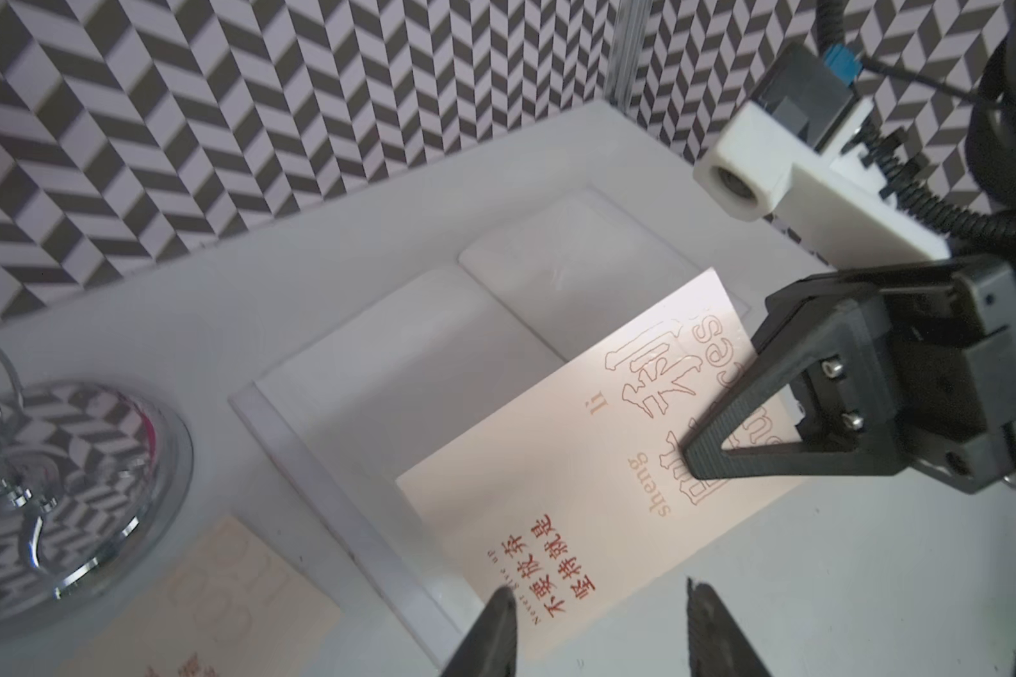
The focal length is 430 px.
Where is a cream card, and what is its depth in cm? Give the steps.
Location: (560, 500)
Edge pixels: (553, 373), (680, 562)
Apparent size = sqrt((680 - 553)^2 + (562 - 373)^2) = 228 px
Real size: about 8.7 cm
Distance from the camera = focal length * real size / apparent size = 430 * 8.7 / 228 = 16.4 cm
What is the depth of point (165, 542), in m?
0.272
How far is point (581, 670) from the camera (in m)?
0.273
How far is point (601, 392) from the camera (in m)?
0.169
